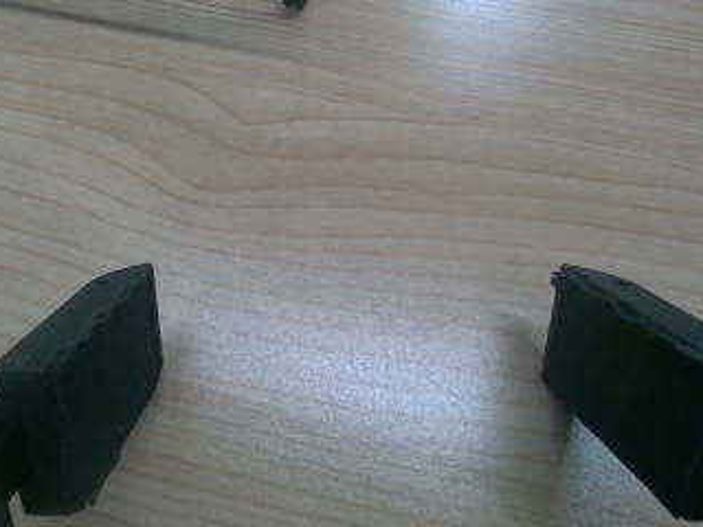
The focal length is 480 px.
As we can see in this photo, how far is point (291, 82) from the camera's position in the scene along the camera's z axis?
0.141 metres

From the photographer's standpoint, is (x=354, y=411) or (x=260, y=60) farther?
(x=260, y=60)

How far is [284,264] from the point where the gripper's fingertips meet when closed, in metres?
0.016

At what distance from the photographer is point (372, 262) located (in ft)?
0.377

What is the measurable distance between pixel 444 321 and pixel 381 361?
0.017 metres

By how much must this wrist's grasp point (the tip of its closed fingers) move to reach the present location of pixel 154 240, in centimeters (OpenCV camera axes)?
(-4.7, -1.2, 0.0)

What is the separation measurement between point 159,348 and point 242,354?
0.017 m

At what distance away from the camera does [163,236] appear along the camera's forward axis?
0.114 meters

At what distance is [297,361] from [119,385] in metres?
0.040

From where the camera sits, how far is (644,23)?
0.163 meters

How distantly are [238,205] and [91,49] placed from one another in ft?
0.257

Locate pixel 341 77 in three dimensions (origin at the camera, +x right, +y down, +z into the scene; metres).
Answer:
(-0.003, -0.056, 0.143)

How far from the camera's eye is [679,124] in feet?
0.467

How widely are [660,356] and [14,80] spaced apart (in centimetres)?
17.2

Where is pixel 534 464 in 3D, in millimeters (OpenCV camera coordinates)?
(36, 40, 97)

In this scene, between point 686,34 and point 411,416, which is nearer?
point 411,416

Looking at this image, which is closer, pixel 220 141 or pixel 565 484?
pixel 565 484

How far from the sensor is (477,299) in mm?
112

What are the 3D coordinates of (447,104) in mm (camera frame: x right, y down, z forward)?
(27, -46, 141)

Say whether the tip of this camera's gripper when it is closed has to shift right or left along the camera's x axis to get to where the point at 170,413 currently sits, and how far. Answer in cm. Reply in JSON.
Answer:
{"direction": "left", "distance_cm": 3.6}

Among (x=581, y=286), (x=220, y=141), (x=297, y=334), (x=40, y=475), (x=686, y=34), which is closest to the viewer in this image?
(x=40, y=475)

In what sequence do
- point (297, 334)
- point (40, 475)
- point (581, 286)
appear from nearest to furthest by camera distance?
point (40, 475)
point (581, 286)
point (297, 334)

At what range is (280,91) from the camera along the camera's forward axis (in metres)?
0.139

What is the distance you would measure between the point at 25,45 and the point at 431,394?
0.159 meters

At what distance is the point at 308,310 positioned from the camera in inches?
4.25

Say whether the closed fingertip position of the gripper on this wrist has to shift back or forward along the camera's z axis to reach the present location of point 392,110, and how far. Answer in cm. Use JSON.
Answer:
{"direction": "forward", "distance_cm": 2.6}

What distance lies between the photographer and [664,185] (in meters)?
0.132
